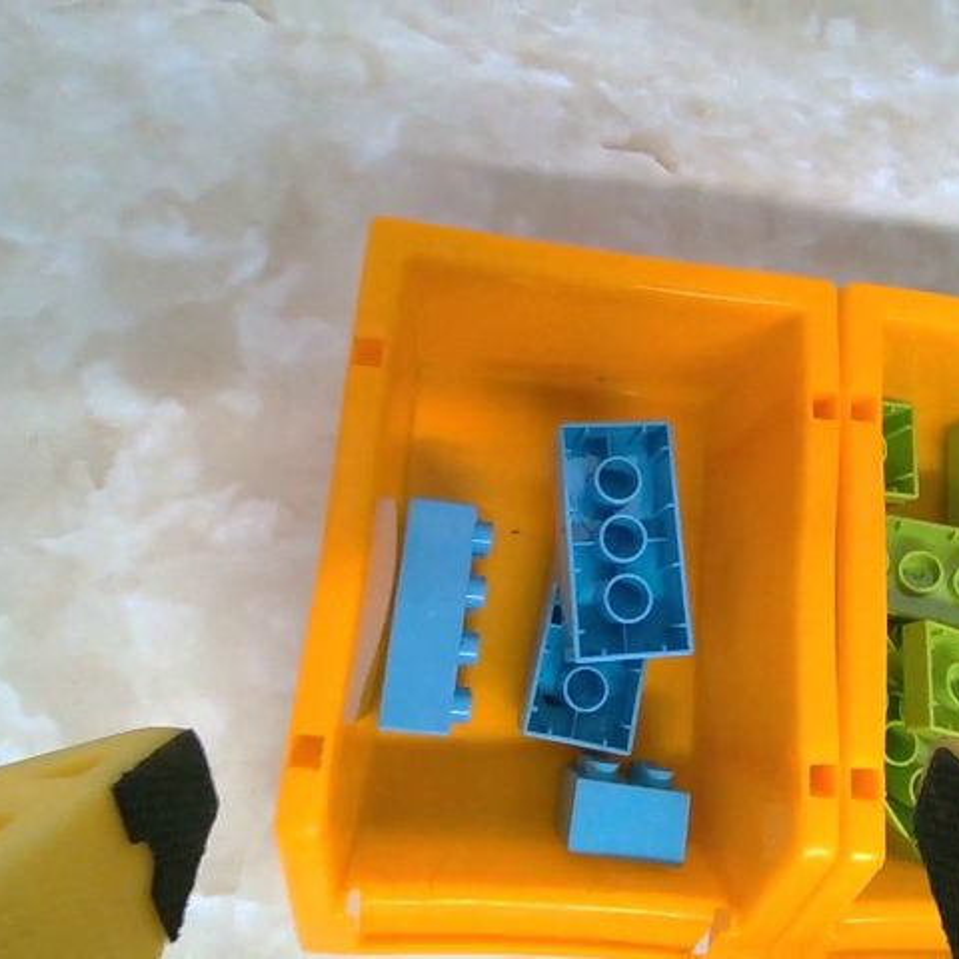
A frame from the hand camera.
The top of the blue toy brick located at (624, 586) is 4.9 centimetres above the table.
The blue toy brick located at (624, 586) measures 3.3 centimetres across.
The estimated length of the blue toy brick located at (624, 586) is 6.3 centimetres.
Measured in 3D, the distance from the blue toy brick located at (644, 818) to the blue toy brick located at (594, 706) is 3.2 centimetres.
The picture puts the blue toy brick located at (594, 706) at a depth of 22.4 centimetres.
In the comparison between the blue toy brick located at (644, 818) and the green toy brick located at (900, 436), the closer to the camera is the blue toy brick.
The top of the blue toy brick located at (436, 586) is 3.4 centimetres above the table.
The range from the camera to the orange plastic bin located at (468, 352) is 24.3 centimetres.
